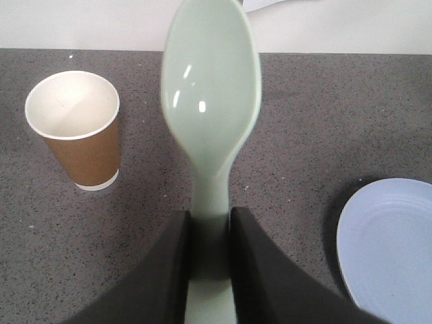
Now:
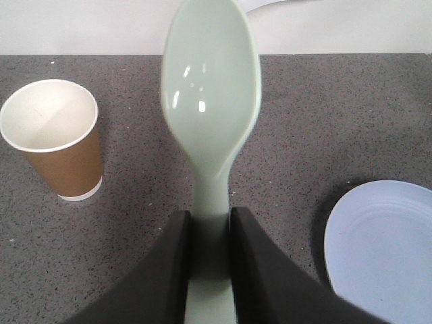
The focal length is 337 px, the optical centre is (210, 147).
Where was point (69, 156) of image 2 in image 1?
[91, 145]
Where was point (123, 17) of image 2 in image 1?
[140, 14]
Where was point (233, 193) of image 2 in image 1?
[246, 187]
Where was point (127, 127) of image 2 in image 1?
[143, 121]
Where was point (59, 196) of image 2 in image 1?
[77, 185]
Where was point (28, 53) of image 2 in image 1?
[46, 47]
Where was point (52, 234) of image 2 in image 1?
[70, 222]
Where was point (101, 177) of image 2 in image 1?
[118, 169]
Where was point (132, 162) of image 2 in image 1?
[148, 154]
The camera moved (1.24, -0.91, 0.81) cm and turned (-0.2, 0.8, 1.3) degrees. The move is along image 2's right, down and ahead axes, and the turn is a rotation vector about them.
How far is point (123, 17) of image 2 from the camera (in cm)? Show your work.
In image 1: (140, 14)
Lens distortion: small
Corrected for the turn = (140, 14) rotated by (0.2, -0.8, -1.3) degrees = (132, 14)
Shift in x = 132 - 123 = 9 px, too small to triangulate
Depth ≈ 53.0 cm
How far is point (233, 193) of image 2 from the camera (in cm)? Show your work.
In image 1: (246, 187)
Lens distortion: small
Corrected for the turn = (246, 187) rotated by (0.2, -0.8, -1.3) degrees = (242, 185)
Shift in x = 242 - 233 = 9 px, too small to triangulate
Depth ≈ 44.1 cm
